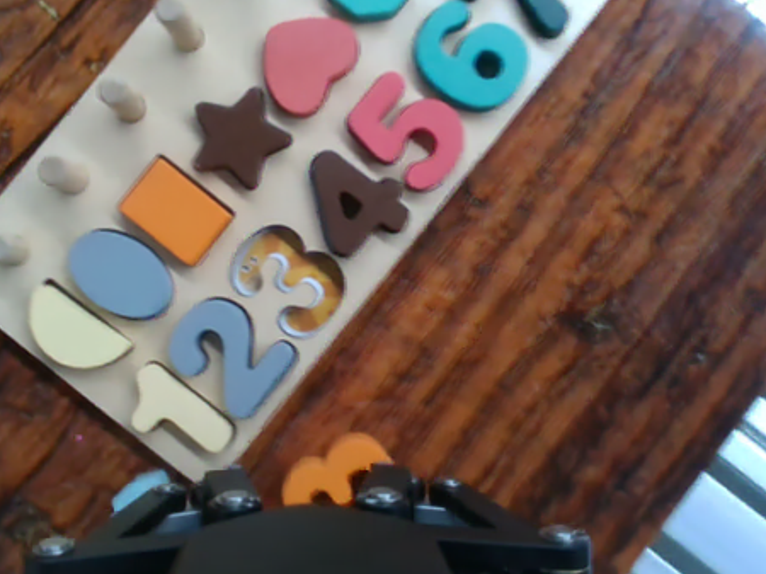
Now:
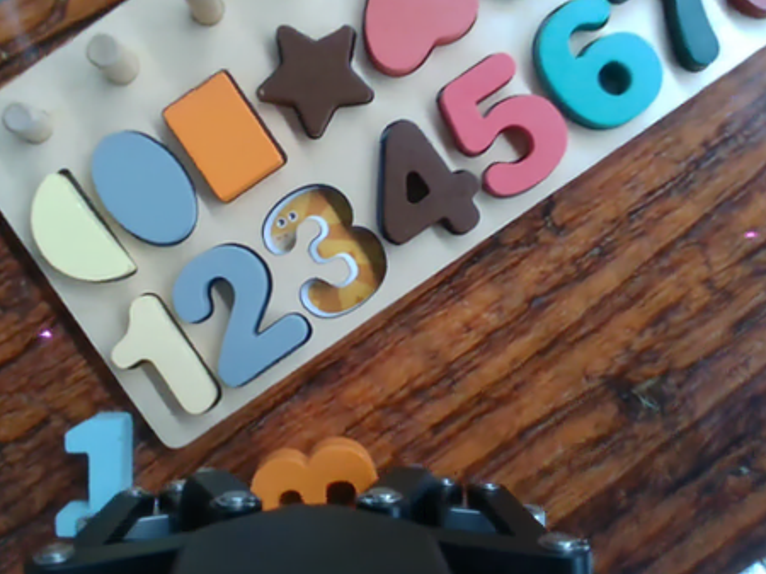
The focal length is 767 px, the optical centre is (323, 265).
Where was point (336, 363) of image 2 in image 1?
[327, 373]
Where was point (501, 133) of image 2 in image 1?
[408, 138]
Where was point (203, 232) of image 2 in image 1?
[181, 296]
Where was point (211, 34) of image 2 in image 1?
[140, 128]
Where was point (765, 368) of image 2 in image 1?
[692, 266]
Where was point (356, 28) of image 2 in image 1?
[261, 87]
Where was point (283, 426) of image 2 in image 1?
[298, 441]
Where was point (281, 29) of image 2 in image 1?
[199, 107]
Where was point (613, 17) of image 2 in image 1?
[473, 14]
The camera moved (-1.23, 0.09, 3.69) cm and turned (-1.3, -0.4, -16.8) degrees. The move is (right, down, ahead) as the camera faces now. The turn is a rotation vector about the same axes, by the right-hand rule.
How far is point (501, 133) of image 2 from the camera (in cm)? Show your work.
Same point in image 1: (408, 138)
Lens distortion: small
Corrected for the turn = (408, 138) rotated by (1.3, 0.4, 16.8) degrees = (449, 151)
Shift in x = 449 − 501 = -52 px
Pixels from centre = 449 − 323 = 126 px
Depth = (focal length × move right − pixels from centre × move ahead) ÷ shift = (767 × (-1.23) − 126 × 3.69) ÷ (-52) = (-943.41 − 464.94) ÷ (-52) = -1408.35 ÷ (-52) = 27.1 cm
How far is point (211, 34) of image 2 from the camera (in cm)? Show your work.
Same point in image 1: (140, 128)
Lens distortion: small
Corrected for the turn = (140, 128) rotated by (1.3, 0.4, 16.8) degrees = (195, 64)
Shift in y = 64 − 34 = 30 px
Pixels from centre = 64 − 265 = -201 px
Depth = (focal length × move down − pixels from centre × move ahead) ÷ shift = (767 × 0.09 − (-201) × 3.69) ÷ 30 = (69.03 − (-741.69)) ÷ 30 = 810.72 ÷ 30 = 27.0 cm
